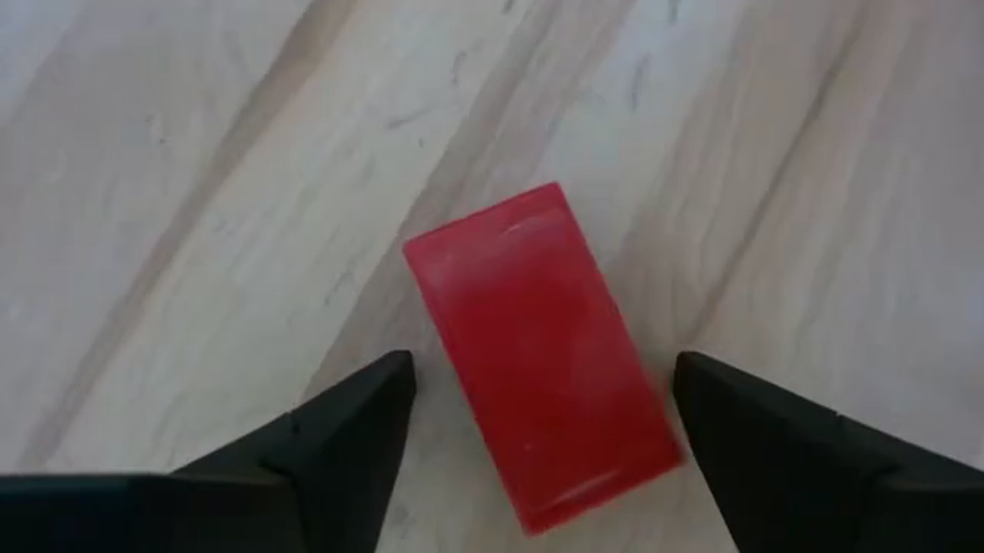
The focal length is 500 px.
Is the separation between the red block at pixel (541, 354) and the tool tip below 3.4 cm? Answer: yes
